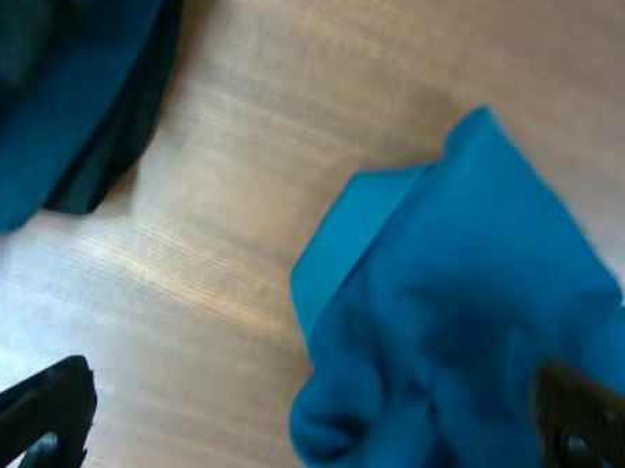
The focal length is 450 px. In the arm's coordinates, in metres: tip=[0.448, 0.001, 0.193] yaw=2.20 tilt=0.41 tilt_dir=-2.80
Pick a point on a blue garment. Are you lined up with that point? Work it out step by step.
Blue garment: pixel (458, 288)
Spot straight below the gripper: (276, 249)
Offset right in the picture ≈ 0.122 m
Offset up in the picture ≈ -0.026 m
Picture right, in the arm's axes = (cos(yaw), sin(yaw)) = (cos(2.20), sin(2.20)) = (-0.589, 0.808)
Picture up, in the arm's axes = (-sin(yaw), cos(yaw)) = (-0.808, -0.589)
Move = offset right × picture right + offset up × picture up = 0.122 × (-0.589, 0.808) + (-0.026) × (-0.808, -0.589) = (-0.051, 0.114) m
Target = tip + move = (0.448, 0.001) + (-0.051, 0.114) = (0.397, 0.115) m
Distance to move = √((-0.051)² + 0.114²) = 0.125 m
Lined up (within 0.02 m)? 0.125 ≥ 0.02, so no
